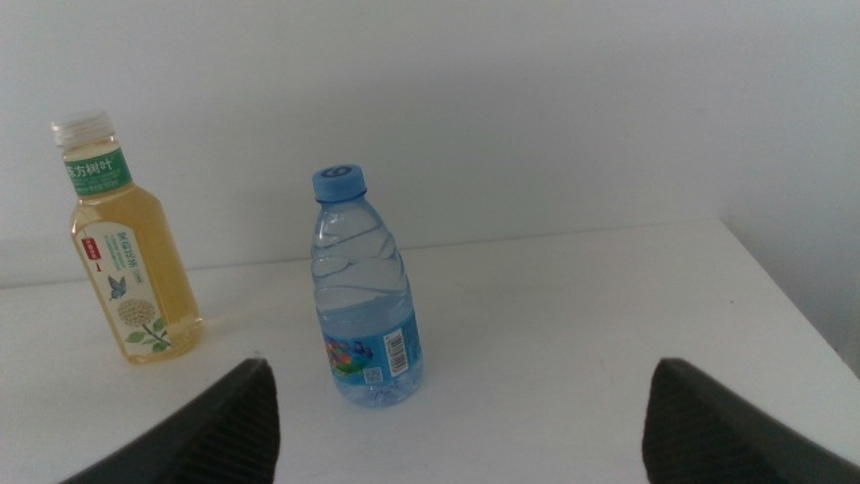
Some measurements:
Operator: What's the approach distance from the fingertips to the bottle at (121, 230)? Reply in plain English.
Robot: In the pointing direction, the distance still to close between the jaws and the bottle at (121, 230) is 33.8 centimeters.
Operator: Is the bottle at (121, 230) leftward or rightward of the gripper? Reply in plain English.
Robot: To bring the tool in line with the bottle at (121, 230), nudge it left.
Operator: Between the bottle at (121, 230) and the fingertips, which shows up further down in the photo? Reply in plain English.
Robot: In the photo, the fingertips appear further down.
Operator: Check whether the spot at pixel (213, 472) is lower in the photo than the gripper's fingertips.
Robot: Yes.
